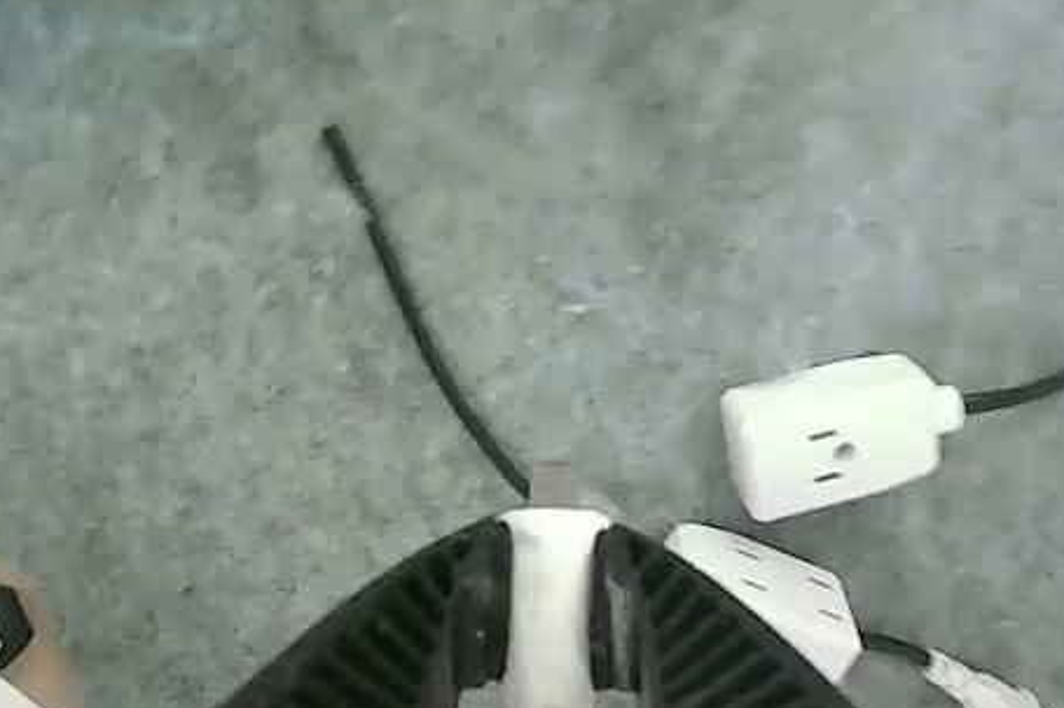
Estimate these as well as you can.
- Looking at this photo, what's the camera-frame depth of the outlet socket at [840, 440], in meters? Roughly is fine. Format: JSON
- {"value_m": 0.26}
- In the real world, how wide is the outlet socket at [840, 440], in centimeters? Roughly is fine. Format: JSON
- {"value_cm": 3}
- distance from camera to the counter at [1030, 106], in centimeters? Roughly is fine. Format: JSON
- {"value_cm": 26}
